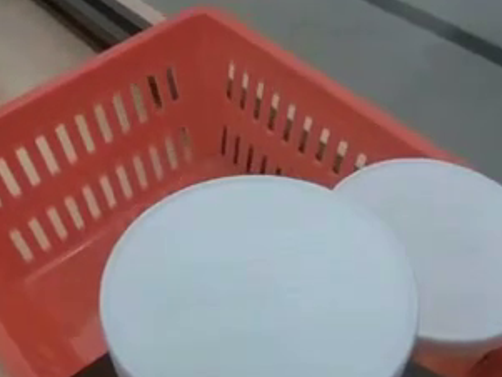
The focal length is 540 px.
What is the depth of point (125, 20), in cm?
26.5
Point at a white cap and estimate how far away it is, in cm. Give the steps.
Location: (257, 286)
Endpoints: (100, 296), (414, 327)
Apparent size = √((414 - 100)² + (327 - 296)²) = 316 px
True size ≈ 4.1 cm
Depth = focal length · true size / apparent size = 540 · 4.1 / 316 = 7.0 cm
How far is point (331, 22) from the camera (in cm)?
175.5
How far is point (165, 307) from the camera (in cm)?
7.2
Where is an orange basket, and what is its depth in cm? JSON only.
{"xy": [195, 105], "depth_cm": 19.3}
